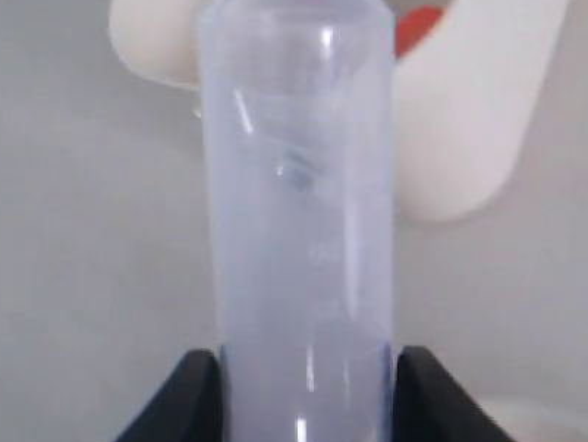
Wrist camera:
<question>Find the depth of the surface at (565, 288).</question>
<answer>33.1 cm from the camera.</answer>
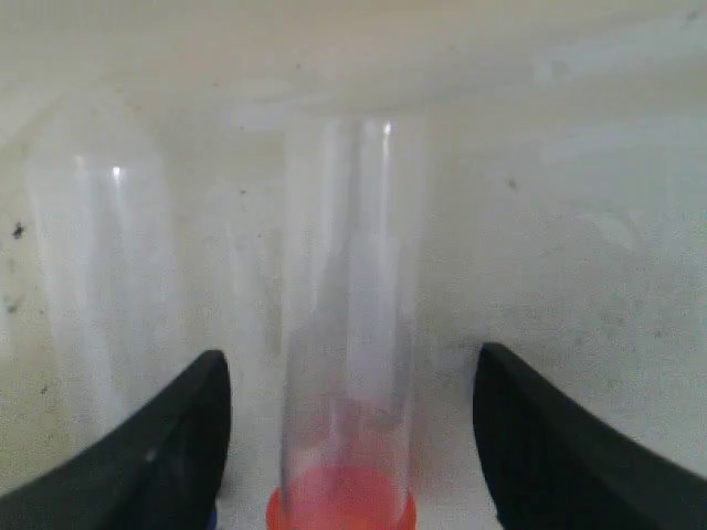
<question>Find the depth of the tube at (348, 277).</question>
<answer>12.2 cm from the camera.</answer>
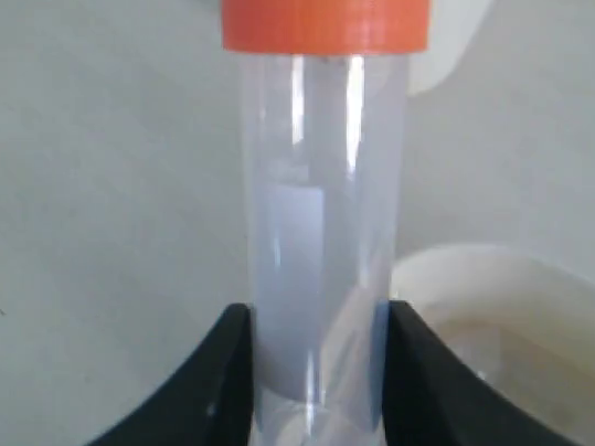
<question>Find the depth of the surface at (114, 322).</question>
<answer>36.2 cm from the camera.</answer>
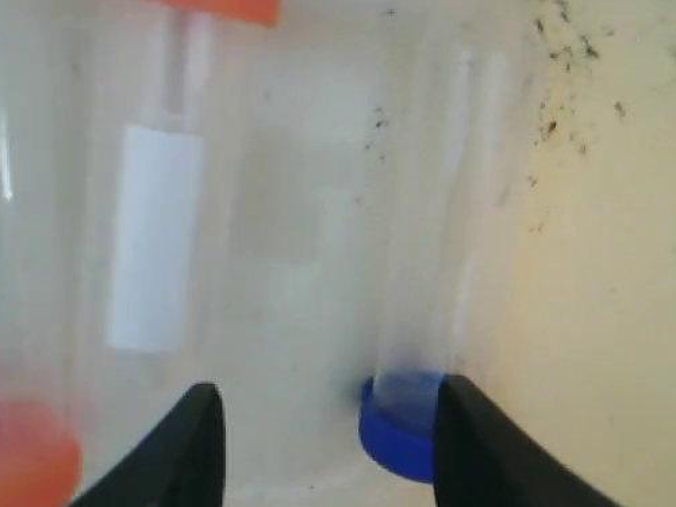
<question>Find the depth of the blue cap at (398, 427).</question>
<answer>15.8 cm from the camera.</answer>
